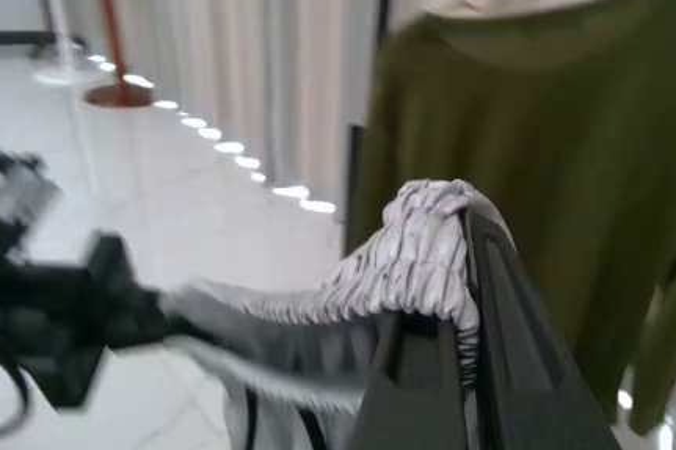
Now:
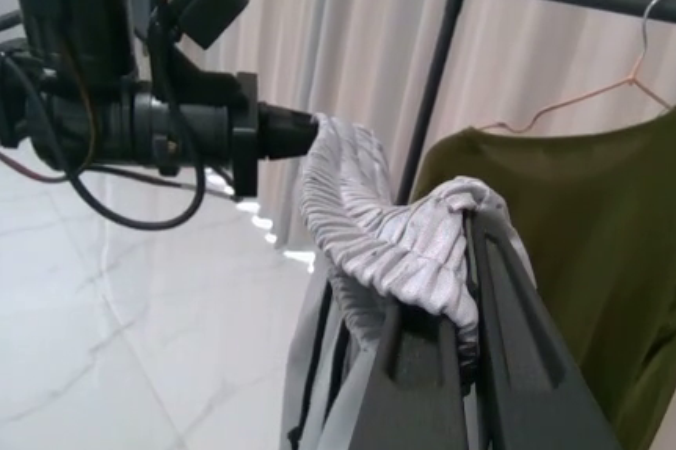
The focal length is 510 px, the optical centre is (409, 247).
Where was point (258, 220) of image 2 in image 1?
[242, 160]
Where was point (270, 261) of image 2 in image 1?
[261, 200]
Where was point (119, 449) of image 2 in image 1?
[131, 414]
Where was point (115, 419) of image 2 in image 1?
[122, 385]
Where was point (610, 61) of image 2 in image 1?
out of view
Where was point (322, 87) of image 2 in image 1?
[285, 2]
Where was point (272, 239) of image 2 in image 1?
[260, 178]
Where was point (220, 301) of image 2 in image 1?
[214, 251]
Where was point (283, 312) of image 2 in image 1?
[281, 254]
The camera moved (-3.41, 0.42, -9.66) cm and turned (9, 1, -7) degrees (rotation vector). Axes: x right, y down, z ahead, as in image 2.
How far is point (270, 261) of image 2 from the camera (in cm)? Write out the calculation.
Same point in image 1: (261, 200)
Lens distortion: small
Without the rotation = (261, 200) rotated by (-9, -1, 7) degrees = (254, 262)
Shift in x = 254 - 270 = -16 px
Pixels from centre = 254 - 409 = -155 px
Depth = (focal length * move right - pixels from centre * move ahead) / shift = (510 * (-3.41) - (-155) * (-9.66)) / (-16) = (-1739.1 - 1497.3) / (-16) = -3236.4 / (-16) = 202.3 cm
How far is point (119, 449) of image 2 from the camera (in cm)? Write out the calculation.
Same point in image 1: (131, 414)
Lens distortion: small
Without the rotation = (131, 414) rotated by (-9, -1, 7) degrees = (77, 471)
Shift in x = 77 - 119 = -42 px
Pixels from centre = 77 - 409 = -332 px
Depth = (focal length * move right - pixels from centre * move ahead) / shift = (510 * (-3.41) - (-332) * (-9.66)) / (-42) = (-1739.1 - 3207.12) / (-42) = -4946.22 / (-42) = 117.8 cm
